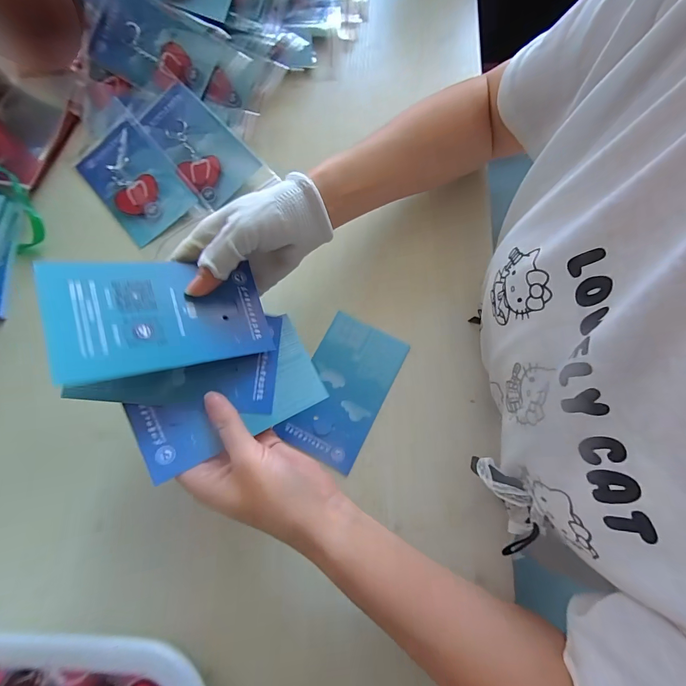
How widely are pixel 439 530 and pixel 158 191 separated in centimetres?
43.3

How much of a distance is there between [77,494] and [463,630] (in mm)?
388

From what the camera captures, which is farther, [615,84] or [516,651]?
[516,651]

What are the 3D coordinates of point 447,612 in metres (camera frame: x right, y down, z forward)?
(0.067, 0.173, 0.222)

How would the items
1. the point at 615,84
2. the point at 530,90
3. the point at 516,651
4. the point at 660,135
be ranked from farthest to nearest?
the point at 530,90 > the point at 516,651 > the point at 615,84 > the point at 660,135

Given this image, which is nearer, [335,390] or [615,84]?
[615,84]

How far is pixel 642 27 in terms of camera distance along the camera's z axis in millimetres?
187

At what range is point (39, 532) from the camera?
1.095 ft

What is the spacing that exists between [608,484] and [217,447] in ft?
0.773

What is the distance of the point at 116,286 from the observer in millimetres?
226

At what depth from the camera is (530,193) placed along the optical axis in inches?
10.66

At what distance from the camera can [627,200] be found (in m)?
0.174

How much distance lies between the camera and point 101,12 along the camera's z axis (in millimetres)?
394

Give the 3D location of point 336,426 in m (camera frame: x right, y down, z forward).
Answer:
(-0.006, 0.076, 0.318)

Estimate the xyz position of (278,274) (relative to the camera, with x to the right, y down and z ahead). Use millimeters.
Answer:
(-55, -58, 295)

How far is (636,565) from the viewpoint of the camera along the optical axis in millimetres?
179

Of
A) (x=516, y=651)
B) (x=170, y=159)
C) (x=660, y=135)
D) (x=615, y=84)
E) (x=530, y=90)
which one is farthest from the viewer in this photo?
(x=170, y=159)

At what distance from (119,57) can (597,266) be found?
0.527m

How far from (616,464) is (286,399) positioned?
0.687 feet

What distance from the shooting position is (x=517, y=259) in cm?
24.2

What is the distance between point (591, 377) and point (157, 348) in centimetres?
25.5

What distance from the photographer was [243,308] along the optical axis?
270mm

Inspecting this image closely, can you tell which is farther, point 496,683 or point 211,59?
point 211,59
